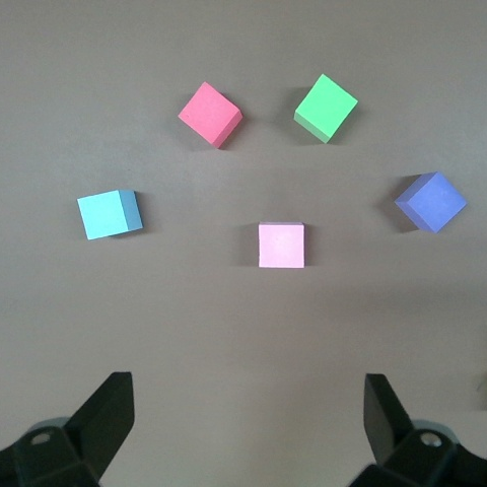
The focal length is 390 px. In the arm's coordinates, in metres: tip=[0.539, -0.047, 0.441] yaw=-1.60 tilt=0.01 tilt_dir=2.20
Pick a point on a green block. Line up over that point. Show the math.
Green block: pixel (327, 103)
Going straight down, the gripper lands at: (268, 266)
Gap right in the picture: about 0.082 m
Gap up in the picture: about 0.217 m
Picture right, in the arm's axes = (cos(yaw), sin(yaw)) = (cos(-1.60), sin(-1.60)) = (-0.029, -1.000)
Picture up, in the arm's axes = (-sin(yaw), cos(yaw)) = (1.000, -0.029)
Move = gap right * picture right + gap up * picture up = 0.082 * (-0.029, -1.000) + 0.217 * (1.000, -0.029) = (0.215, -0.088) m
New position = tip + move = (0.539, -0.047) + (0.215, -0.088) = (0.754, -0.135) m
Length of the move = sqrt(0.215^2 + (-0.088)^2) = 0.232 m
Already lined up (within 0.02 m)? 0.232 >= 0.02, so no
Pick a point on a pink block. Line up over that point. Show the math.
Pink block: pixel (210, 114)
Going straight down, the gripper lands at: (268, 266)
Gap right in the picture: about -0.074 m
Gap up in the picture: about 0.208 m
Picture right, in the arm's axes = (cos(yaw), sin(yaw)) = (cos(-1.60), sin(-1.60)) = (-0.029, -1.000)
Picture up, in the arm's axes = (-sin(yaw), cos(yaw)) = (1.000, -0.029)
Move = gap right * picture right + gap up * picture up = -0.074 * (-0.029, -1.000) + 0.208 * (1.000, -0.029) = (0.210, 0.068) m
New position = tip + move = (0.539, -0.047) + (0.210, 0.068) = (0.749, 0.021) m
Length of the move = sqrt(0.210^2 + 0.068^2) = 0.221 m
Already lined up (within 0.02 m)? 0.221 >= 0.02, so no
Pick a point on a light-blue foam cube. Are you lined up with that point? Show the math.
Light-blue foam cube: pixel (111, 213)
Going straight down, the gripper lands at: (268, 266)
Gap right in the picture: about -0.217 m
Gap up in the picture: about 0.077 m
Picture right, in the arm's axes = (cos(yaw), sin(yaw)) = (cos(-1.60), sin(-1.60)) = (-0.029, -1.000)
Picture up, in the arm's axes = (-sin(yaw), cos(yaw)) = (1.000, -0.029)
Move = gap right * picture right + gap up * picture up = -0.217 * (-0.029, -1.000) + 0.077 * (1.000, -0.029) = (0.083, 0.215) m
New position = tip + move = (0.539, -0.047) + (0.083, 0.215) = (0.622, 0.168) m
Length of the move = sqrt(0.083^2 + 0.215^2) = 0.230 m
Lined up (within 0.02 m)? 0.230 >= 0.02, so no
